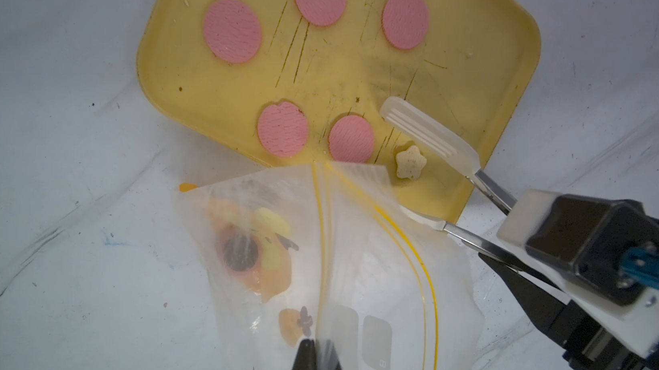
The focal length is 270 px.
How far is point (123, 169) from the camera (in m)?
0.211
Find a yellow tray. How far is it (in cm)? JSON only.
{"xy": [334, 68], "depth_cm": 22.6}
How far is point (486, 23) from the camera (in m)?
0.245
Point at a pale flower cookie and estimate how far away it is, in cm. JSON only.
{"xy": [409, 158], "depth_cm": 25.4}
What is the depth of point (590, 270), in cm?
10.7
